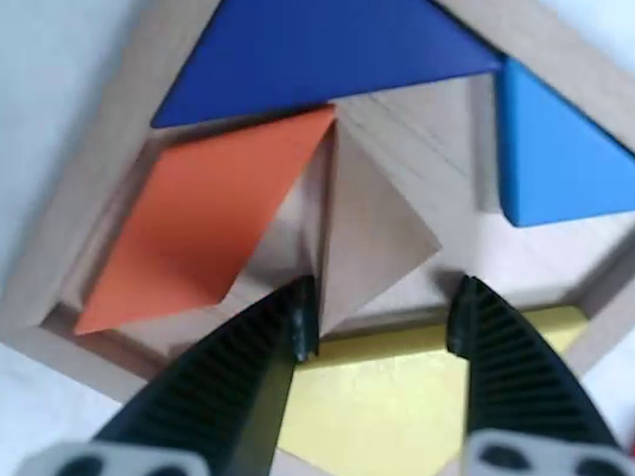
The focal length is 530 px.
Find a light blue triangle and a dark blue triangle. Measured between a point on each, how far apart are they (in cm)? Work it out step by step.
Light blue triangle: at (562, 160), depth ≈ 10.9 cm
Dark blue triangle: at (319, 30), depth ≈ 10.1 cm
Gap in the image plane ≈ 5.4 cm
Depth gap = 10.9 - 10.1 = 0.8 cm
Total distance = sqrt(gap in the image plane^2 + depth gap^2) = sqrt(5.4^2 + 0.8^2) = 5.5 cm
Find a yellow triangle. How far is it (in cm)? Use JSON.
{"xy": [366, 402], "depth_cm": 13.1}
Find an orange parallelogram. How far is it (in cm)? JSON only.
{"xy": [205, 213], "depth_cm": 11.3}
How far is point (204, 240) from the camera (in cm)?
11.5
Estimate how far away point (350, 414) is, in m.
0.132
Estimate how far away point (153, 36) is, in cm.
10.1
